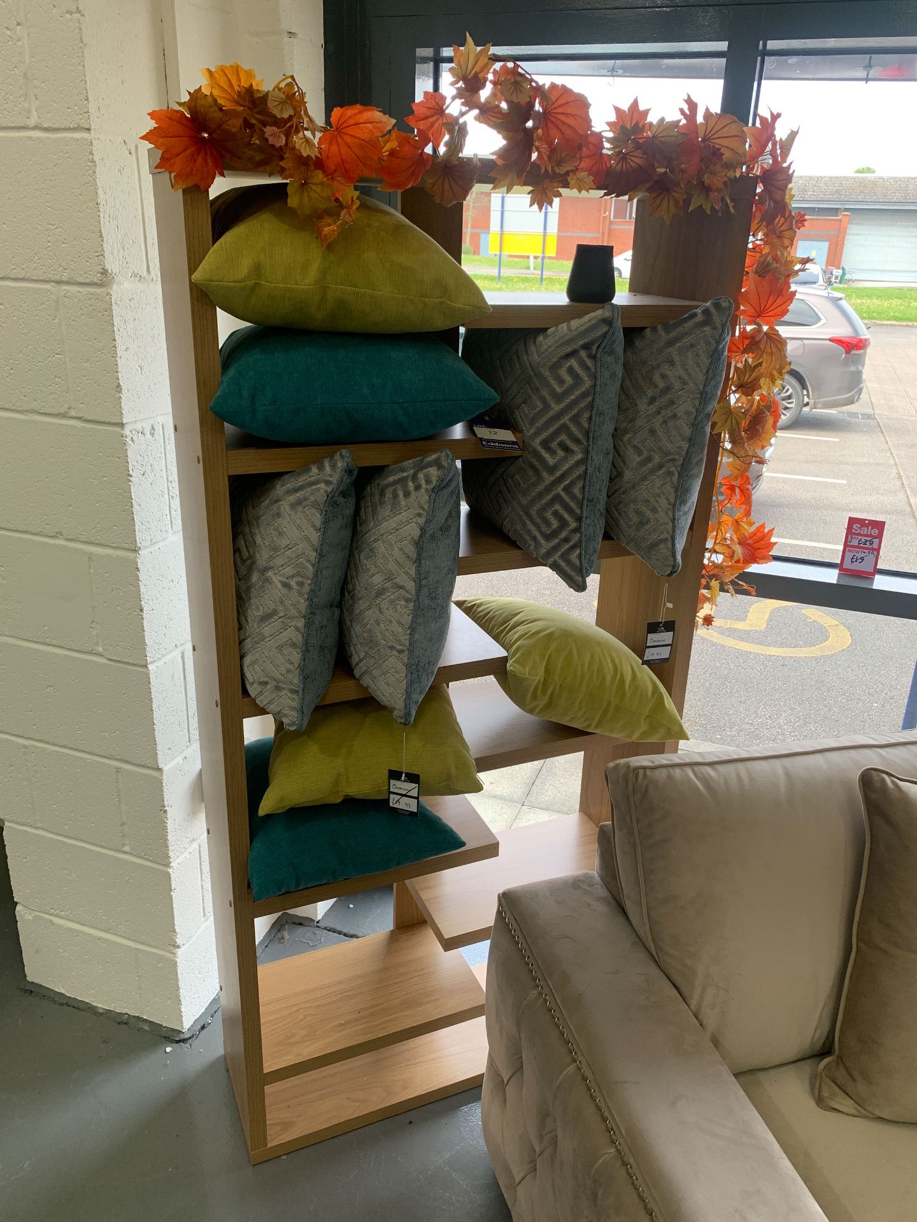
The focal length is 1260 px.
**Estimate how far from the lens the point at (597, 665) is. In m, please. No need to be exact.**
2.3m, roughly.

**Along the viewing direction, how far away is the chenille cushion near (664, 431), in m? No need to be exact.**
I'd say 2.1m.

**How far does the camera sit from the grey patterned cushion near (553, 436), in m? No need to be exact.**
2.1m from the camera.

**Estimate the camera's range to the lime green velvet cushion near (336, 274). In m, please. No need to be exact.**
Somewhere near 1.8m.

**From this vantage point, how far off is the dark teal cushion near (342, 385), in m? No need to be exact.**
1.9m, roughly.

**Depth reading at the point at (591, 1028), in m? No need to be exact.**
Depth: 1.9m.

